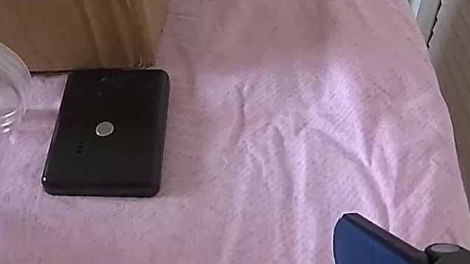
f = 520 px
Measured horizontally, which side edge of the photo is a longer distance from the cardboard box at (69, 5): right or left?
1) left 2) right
2
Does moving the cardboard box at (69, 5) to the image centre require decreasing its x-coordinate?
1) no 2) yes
1
